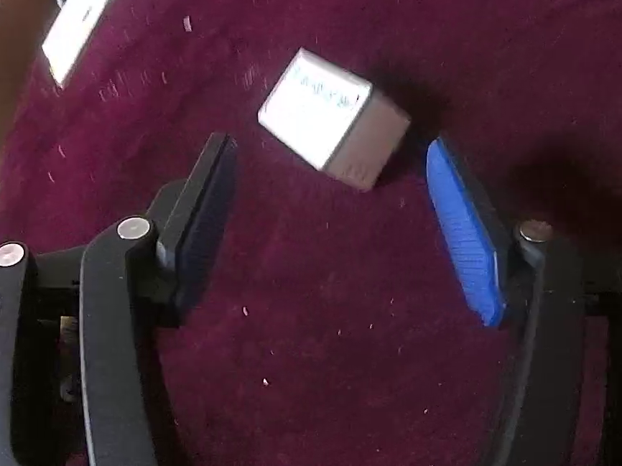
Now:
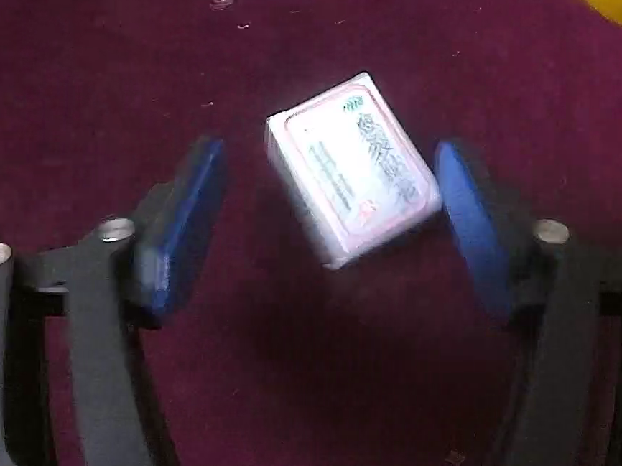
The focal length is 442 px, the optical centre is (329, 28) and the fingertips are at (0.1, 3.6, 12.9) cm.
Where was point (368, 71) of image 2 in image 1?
[336, 55]
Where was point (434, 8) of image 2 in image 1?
out of view
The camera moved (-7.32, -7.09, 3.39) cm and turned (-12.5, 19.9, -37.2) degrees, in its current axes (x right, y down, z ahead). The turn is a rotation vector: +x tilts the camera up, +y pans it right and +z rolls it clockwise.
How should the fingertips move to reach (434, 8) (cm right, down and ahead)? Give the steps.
Same point in image 1: out of view, so can't triangulate
Depth by eye ~ 19.6 cm
Right of the camera = (x - centre x) * depth / focal length = (434 - 329) * 19.6 / 442 = 4.7 cm
Down from the camera = (y - centre y) * depth / focal length = (8 - 28) * 19.6 / 442 = -0.9 cm
From the fingertips = (right, down, depth) - fingertips = (4.7, -0.9, 19.6) - (0.1, 3.6, 12.9) = (4.6, -4.5, 6.7) cm
Would the fingertips close on that exact spot? no
